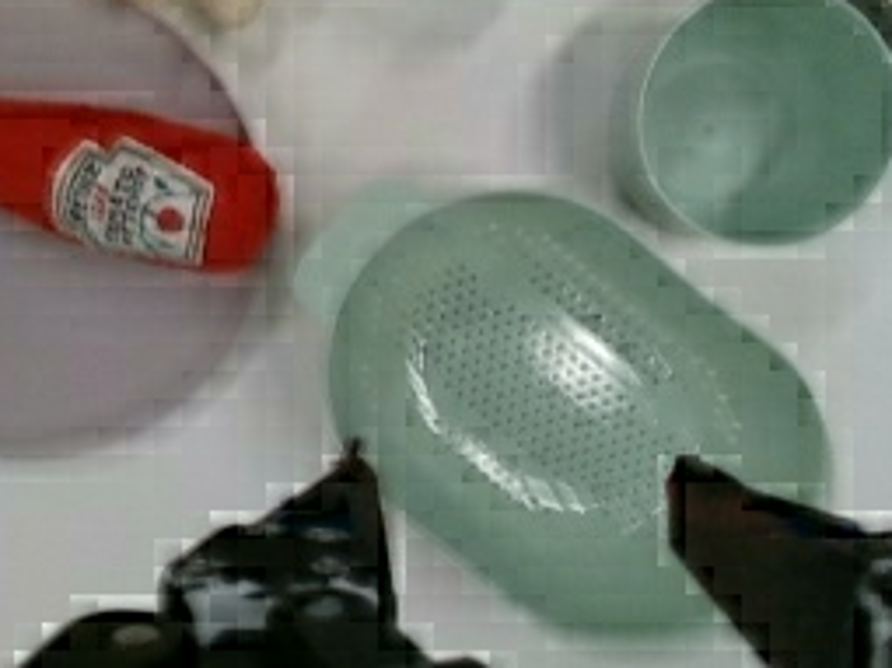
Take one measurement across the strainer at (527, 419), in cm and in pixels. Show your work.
Real size ≈ 17.8 cm
Opposite edges: (437, 533), (657, 256)
Size in the image = √((657 - 437)² + (533 - 256)²) = 354 px
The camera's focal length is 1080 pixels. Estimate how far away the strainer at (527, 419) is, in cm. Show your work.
Distance = focal length × real size / size in the image = 1080 × 17.8 / 354 = 54.3 cm
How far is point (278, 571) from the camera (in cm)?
11.8
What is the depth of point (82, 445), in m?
0.582
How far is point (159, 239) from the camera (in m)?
0.501
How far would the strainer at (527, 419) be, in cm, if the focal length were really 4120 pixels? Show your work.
Distance = focal length × real size / size in the image = 4120 × 17.8 / 354 = 207.2 cm
